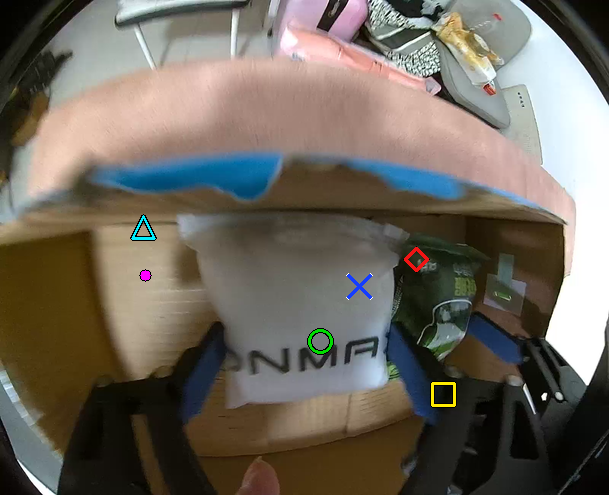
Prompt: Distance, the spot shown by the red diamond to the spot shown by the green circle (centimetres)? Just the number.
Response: 7.6

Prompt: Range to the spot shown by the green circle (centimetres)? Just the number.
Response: 11.0

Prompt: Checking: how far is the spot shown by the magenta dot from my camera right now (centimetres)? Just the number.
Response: 12.9

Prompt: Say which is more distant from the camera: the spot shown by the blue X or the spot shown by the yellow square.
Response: spot shown by the blue X

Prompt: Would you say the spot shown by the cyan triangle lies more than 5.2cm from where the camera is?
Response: Yep.

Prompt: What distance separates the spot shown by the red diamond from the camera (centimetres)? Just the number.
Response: 13.1

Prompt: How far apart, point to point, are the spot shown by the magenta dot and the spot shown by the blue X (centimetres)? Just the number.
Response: 13.6

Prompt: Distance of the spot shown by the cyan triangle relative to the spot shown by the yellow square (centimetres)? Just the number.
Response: 18.3

